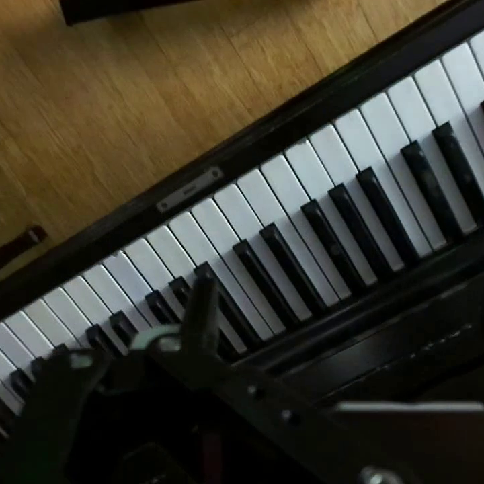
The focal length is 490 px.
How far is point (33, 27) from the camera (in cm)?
109.6
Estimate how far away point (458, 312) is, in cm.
41.3
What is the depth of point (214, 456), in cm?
9.8
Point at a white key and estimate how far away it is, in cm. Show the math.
Position in the image: (400, 185)
Opposite edges: (371, 98), (427, 255)
Span in the image = √((427 - 371)² + (255 - 98)²) = 167 px
Real span ≈ 14.4 cm
Depth = focal length × real span / span in the image = 490 × 14.4 / 167 = 42.3 cm
